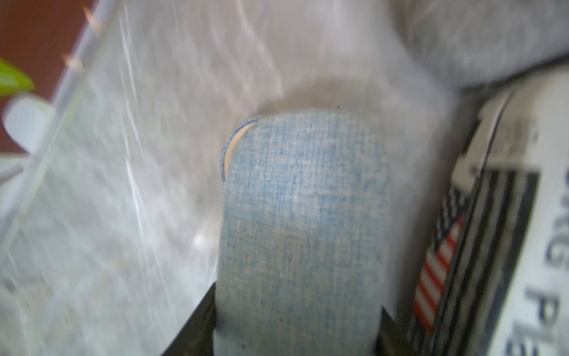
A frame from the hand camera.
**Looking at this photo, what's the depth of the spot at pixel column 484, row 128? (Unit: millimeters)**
About 79mm.

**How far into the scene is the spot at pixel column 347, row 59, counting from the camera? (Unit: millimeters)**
97mm from the camera.

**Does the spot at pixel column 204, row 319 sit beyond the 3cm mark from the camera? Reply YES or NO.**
YES

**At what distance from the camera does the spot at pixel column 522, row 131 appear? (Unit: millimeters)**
Its depth is about 65mm.

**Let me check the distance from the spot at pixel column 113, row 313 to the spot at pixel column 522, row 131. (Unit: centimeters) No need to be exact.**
I get 20cm.

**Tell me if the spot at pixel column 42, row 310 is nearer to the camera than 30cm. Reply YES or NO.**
YES

